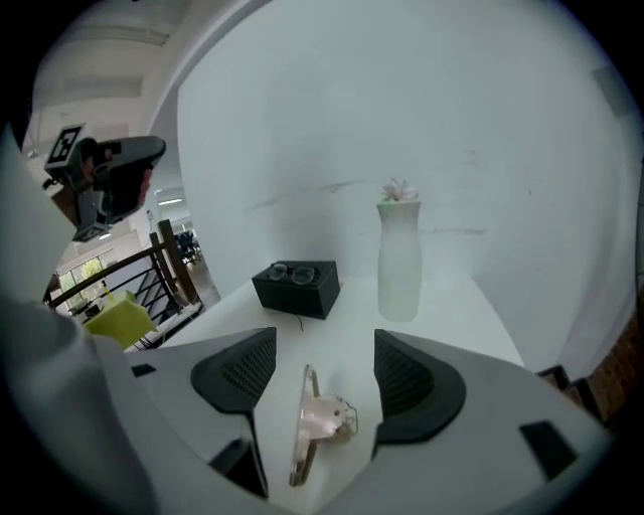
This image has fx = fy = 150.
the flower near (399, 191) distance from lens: 20.7cm
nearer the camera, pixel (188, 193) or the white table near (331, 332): the white table near (331, 332)
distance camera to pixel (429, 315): 26.3cm
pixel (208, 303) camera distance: 197.6cm
